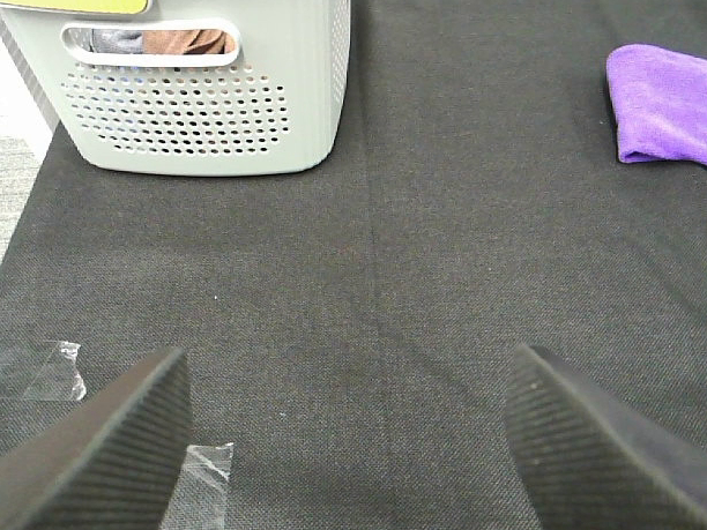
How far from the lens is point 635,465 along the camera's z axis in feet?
0.251

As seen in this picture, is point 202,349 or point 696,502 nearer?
point 696,502

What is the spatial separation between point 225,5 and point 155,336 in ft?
0.751

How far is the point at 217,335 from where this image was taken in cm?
40.8

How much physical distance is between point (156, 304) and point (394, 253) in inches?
7.25

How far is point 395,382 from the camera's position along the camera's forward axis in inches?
15.17

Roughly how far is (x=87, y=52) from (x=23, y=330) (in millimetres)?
201

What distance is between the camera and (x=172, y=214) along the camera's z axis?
1.565 ft

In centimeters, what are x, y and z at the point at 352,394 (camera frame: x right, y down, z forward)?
(0.0, 8.5, 38.1)

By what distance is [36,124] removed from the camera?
0.572 metres

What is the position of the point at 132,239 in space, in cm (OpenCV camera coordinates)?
(-17.9, -2.1, 46.0)

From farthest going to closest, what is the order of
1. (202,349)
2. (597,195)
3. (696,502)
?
(597,195) > (202,349) > (696,502)

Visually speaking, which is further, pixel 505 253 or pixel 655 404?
pixel 505 253

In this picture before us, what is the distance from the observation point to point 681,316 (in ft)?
1.358

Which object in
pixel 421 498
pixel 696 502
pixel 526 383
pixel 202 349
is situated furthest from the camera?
pixel 202 349

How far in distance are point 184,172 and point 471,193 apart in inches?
9.82

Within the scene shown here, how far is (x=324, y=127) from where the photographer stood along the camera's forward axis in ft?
1.547

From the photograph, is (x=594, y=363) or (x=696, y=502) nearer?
(x=696, y=502)

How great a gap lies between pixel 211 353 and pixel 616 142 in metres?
0.401

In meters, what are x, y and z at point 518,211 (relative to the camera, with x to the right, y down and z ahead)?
(0.137, -0.044, 0.475)

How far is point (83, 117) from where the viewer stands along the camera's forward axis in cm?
43.9

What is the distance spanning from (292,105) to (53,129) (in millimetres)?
291

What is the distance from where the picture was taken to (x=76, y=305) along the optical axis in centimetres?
42.4
